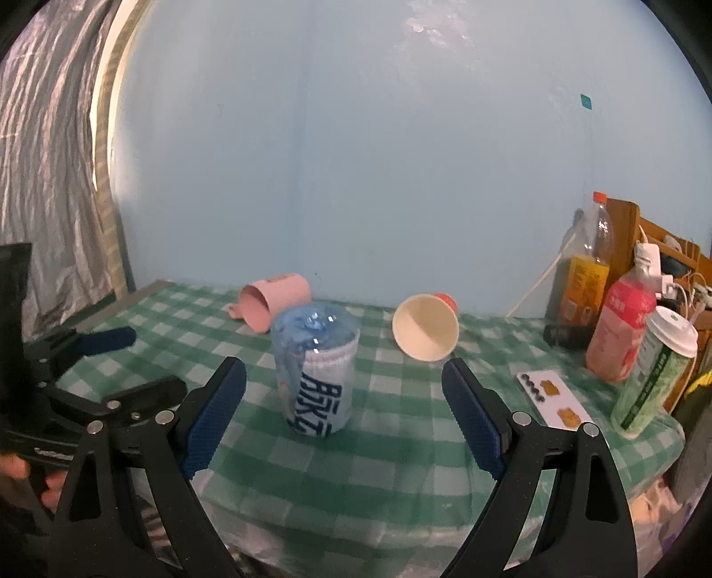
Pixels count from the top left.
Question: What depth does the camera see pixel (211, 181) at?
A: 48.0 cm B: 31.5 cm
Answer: A: 48.0 cm

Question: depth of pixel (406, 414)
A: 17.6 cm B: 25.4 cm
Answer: B: 25.4 cm

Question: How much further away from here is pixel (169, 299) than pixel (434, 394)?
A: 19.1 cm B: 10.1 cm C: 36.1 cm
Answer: A: 19.1 cm

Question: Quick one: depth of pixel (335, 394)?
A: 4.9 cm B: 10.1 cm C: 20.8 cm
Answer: C: 20.8 cm

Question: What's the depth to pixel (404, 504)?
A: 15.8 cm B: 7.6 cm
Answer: A: 15.8 cm

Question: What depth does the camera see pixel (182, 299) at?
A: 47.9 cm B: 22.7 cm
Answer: A: 47.9 cm

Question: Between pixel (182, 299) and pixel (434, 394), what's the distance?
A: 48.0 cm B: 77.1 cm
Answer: A: 48.0 cm

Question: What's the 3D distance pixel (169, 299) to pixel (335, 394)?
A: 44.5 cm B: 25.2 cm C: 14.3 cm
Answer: A: 44.5 cm

